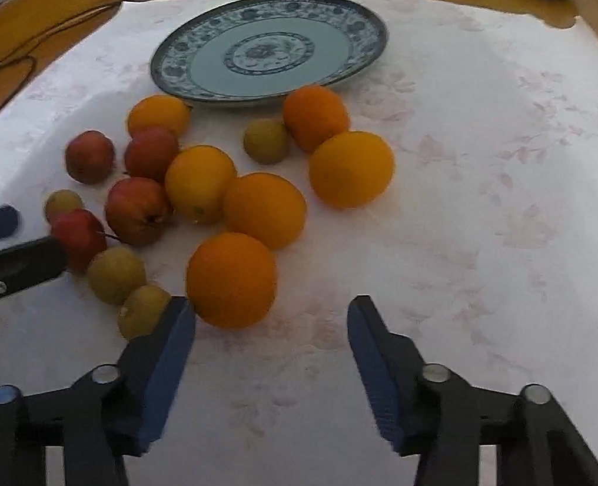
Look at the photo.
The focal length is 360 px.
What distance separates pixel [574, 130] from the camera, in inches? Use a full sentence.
From the viewpoint of this photo, pixel [574, 130] is 6.8 inches away.
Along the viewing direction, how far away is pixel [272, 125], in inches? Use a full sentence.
Pixel [272, 125] appears at a camera distance of 6.8 inches.
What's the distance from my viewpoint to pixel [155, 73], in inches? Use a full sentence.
The distance from the camera to pixel [155, 73] is 8.6 inches.
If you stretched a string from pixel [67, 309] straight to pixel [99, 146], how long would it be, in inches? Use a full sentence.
The distance from pixel [67, 309] to pixel [99, 146] is 3.7 inches.
